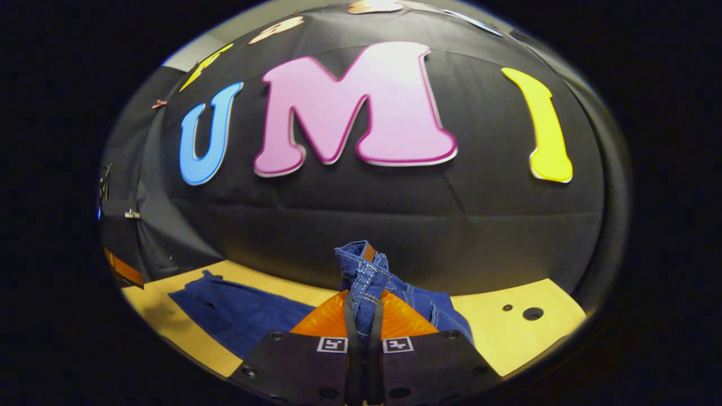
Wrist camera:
Along the camera's depth axis, how much farther is point column 256, row 213 than point column 393, row 93? Reply in plain English.
My estimate is 12.9 cm.

Are the camera and point column 434, row 135 separated by more than 10 cm?
yes

Has point column 491, row 159 got more than 13 cm of space between it and the camera?
yes

